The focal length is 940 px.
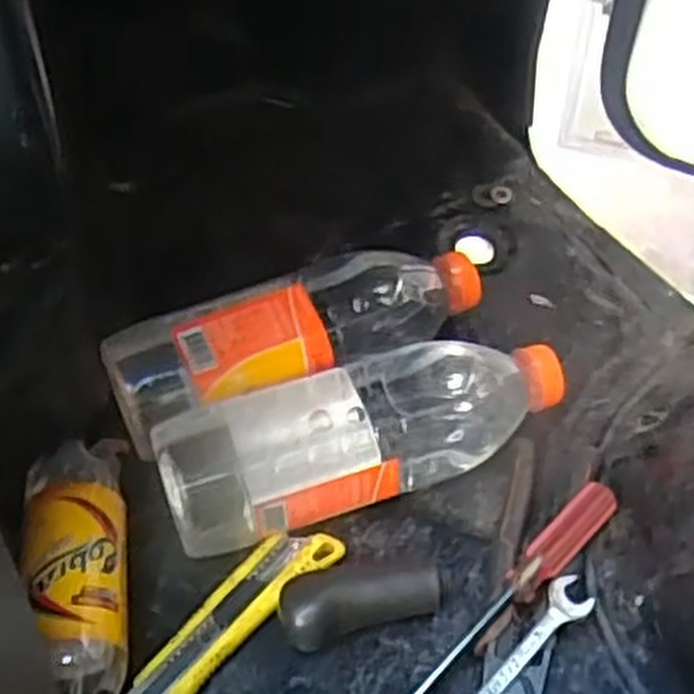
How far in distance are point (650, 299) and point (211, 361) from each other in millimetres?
327

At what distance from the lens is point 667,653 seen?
1.557 feet

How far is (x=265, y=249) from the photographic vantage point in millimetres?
719

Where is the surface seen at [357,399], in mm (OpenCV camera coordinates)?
(7, 32, 580)

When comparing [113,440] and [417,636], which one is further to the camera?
[113,440]

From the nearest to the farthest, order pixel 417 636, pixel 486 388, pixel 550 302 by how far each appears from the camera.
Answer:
pixel 417 636
pixel 486 388
pixel 550 302

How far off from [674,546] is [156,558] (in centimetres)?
29.3

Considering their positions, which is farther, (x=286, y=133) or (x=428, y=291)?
(x=286, y=133)

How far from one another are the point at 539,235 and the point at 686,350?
0.153 metres

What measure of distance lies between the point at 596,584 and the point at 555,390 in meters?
0.123

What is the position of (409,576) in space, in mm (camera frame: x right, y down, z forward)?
(35, 127, 516)

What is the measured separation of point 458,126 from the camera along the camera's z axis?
78.6 centimetres

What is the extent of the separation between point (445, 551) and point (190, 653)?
15.6 cm

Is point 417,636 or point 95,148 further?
point 95,148

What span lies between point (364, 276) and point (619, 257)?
0.209m

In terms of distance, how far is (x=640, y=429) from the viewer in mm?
572

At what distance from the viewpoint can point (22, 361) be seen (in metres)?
0.546

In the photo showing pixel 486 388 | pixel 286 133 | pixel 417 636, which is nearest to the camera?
pixel 417 636

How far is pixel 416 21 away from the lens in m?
0.746

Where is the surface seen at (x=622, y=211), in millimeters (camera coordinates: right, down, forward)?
(459, -225, 1545)

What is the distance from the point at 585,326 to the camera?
671mm

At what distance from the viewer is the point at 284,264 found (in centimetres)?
71.2

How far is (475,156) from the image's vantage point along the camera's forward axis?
2.546 ft
